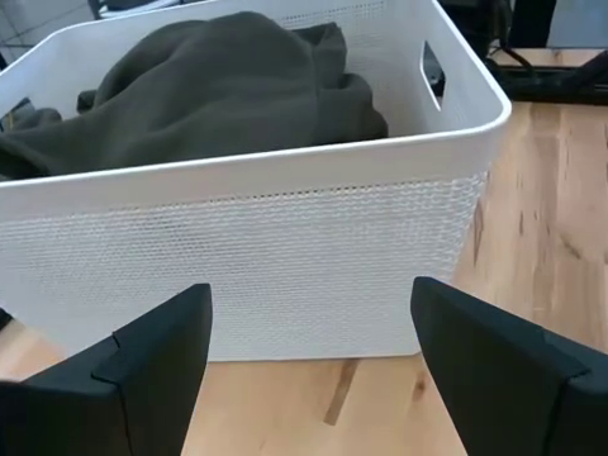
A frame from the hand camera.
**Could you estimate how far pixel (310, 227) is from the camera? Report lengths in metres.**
about 0.225 metres

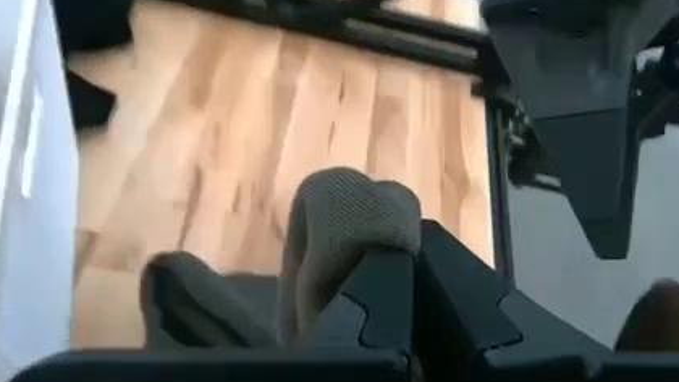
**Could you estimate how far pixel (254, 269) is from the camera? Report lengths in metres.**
about 0.475 metres

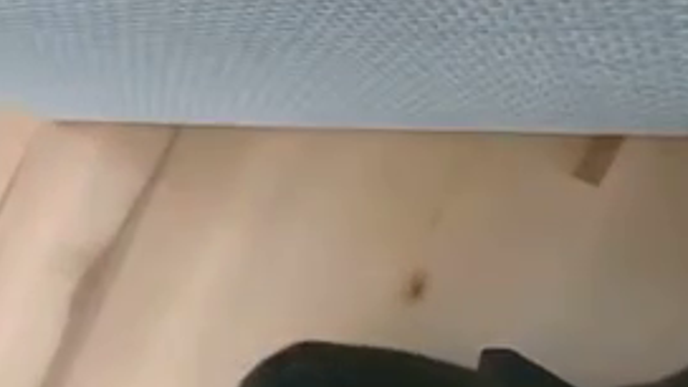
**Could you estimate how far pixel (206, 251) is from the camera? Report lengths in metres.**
about 0.341 metres

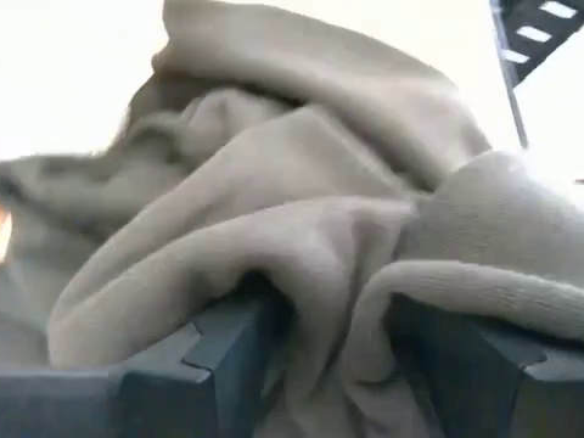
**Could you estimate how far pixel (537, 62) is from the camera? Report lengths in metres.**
about 0.641 metres

